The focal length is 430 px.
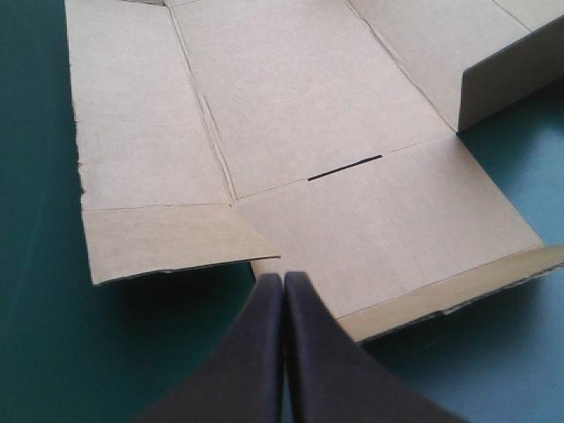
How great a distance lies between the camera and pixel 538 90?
0.346 meters

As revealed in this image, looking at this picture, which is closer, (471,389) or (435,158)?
(471,389)

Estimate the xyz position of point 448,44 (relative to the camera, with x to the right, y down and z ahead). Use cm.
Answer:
(15.1, -12.9, 38.9)

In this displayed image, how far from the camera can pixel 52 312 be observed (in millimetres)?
279

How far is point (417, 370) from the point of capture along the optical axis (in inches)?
9.41

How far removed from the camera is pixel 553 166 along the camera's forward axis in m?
0.306

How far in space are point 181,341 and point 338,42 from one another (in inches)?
11.46

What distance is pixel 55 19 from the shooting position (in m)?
0.467

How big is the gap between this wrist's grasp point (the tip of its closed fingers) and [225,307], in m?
0.159

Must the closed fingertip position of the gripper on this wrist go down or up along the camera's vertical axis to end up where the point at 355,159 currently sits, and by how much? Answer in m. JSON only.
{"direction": "up", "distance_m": 0.054}

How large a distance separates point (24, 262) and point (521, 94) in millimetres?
379

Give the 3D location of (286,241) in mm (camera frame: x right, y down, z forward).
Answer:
(6, 34, 291)

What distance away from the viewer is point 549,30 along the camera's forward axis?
0.904ft

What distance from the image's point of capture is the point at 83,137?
0.326m

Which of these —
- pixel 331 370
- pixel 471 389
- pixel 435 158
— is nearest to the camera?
pixel 331 370

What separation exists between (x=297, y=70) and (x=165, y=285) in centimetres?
21.9

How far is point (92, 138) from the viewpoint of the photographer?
1.076ft

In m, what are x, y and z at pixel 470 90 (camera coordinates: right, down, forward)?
(0.126, -0.065, 0.288)

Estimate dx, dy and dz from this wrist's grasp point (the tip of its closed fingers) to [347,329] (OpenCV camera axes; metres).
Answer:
(0.037, 0.046, 0.124)

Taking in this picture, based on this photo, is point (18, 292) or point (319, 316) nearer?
point (319, 316)

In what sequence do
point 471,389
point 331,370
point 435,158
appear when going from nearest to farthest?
point 331,370, point 471,389, point 435,158

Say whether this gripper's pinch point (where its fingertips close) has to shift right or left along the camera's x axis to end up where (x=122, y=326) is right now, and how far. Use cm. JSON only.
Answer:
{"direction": "left", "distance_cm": 9.7}

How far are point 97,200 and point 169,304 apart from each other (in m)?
0.082

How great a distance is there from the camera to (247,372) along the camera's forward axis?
72 mm

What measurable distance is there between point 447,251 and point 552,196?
0.275 ft

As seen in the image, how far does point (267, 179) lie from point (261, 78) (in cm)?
11.1

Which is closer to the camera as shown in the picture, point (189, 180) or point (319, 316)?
point (319, 316)
